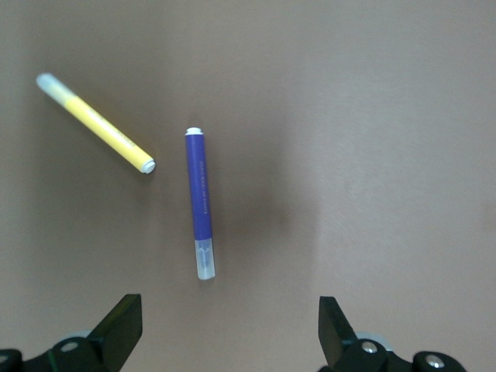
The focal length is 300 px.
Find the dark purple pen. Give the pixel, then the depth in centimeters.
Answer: column 201, row 203, 25.9 centimetres
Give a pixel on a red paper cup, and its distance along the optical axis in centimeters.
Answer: No red paper cup in view, so I can't say.
